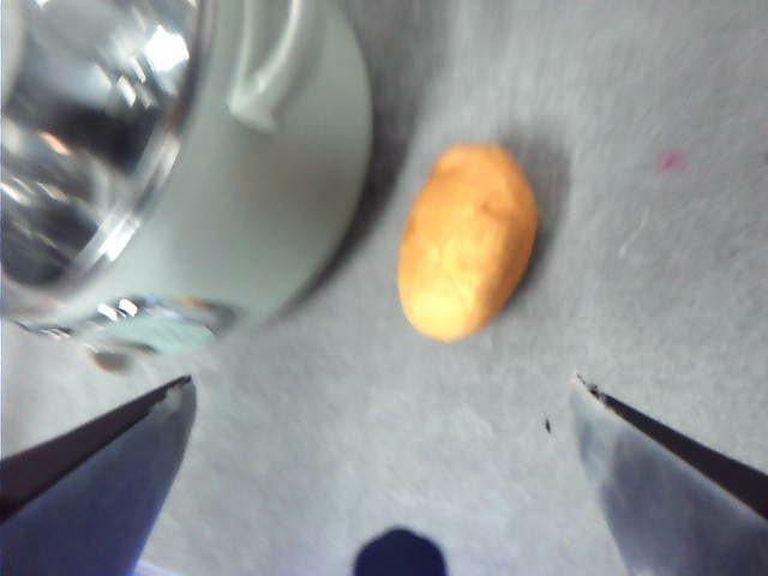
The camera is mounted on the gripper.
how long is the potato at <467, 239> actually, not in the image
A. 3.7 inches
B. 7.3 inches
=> A.
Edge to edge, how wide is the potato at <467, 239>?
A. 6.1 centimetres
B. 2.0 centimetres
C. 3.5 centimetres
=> A.
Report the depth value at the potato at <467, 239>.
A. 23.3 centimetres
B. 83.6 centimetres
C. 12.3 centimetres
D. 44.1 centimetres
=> A.
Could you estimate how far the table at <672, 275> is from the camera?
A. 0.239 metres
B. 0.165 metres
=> A.
